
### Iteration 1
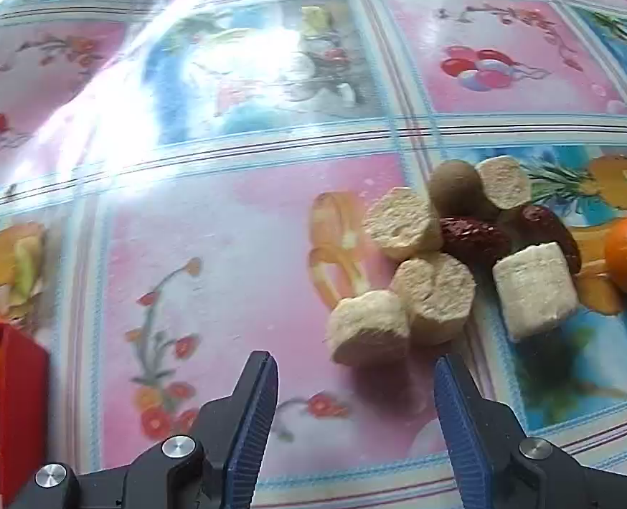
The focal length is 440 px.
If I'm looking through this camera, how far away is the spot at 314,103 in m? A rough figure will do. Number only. 0.20

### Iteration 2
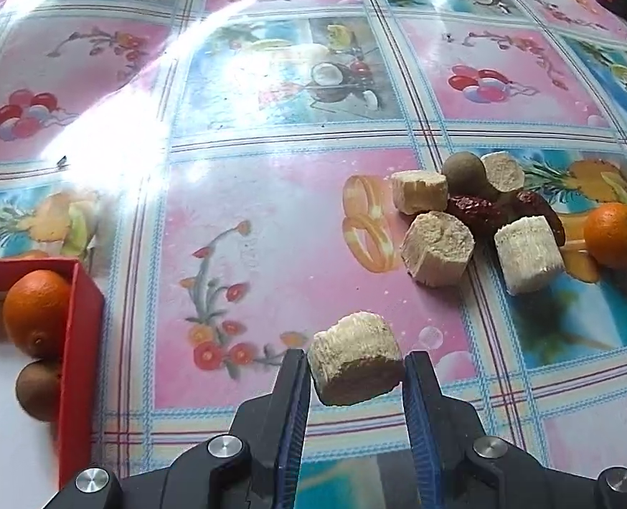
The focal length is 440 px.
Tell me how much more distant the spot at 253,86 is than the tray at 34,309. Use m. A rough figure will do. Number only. 0.11
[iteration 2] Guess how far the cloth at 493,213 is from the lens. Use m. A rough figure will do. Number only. 0.18
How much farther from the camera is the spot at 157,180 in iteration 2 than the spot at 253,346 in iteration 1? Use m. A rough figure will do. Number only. 0.06
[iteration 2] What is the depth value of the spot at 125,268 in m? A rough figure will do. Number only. 0.19
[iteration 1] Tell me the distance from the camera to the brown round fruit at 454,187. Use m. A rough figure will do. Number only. 0.16
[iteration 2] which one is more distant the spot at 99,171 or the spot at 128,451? spot at 99,171
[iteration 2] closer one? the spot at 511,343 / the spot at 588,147 spot at 511,343
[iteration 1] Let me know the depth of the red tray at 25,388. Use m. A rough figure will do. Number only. 0.13
